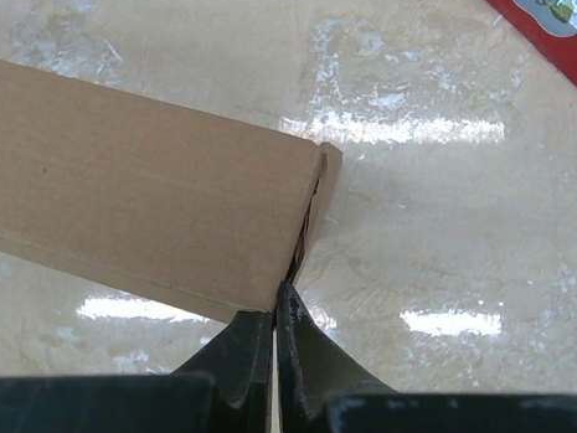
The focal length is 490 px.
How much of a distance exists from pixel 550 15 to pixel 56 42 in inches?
12.68

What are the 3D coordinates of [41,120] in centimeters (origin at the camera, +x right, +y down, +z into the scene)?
(-7.8, -3.0, 15.4)

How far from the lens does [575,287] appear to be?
0.319 metres

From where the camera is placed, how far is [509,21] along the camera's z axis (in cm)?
31.6

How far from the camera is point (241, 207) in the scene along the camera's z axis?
142mm

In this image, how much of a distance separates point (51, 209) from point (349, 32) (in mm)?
246

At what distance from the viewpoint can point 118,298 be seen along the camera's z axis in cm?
35.0

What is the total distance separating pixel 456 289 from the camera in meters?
0.326

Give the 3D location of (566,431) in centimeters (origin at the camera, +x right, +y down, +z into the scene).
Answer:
(1.8, 1.4, 3.1)

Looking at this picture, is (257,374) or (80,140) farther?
(80,140)

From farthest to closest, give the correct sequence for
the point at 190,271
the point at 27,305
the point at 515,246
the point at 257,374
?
the point at 27,305 > the point at 515,246 > the point at 190,271 > the point at 257,374

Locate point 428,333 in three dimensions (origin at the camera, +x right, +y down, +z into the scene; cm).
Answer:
(9.5, 7.9, 32.9)

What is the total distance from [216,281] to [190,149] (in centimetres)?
4.2

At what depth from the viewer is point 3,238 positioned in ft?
0.466

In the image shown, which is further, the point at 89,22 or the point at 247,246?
the point at 89,22

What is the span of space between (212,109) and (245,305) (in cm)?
23.0

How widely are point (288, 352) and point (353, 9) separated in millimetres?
289

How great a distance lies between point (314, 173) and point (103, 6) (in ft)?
0.905

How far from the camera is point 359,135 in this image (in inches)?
12.97

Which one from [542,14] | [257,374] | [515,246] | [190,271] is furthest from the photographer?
[515,246]

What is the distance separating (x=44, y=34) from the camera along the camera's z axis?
0.349 m

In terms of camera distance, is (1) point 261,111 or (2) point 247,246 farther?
(1) point 261,111

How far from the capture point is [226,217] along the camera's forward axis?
141mm
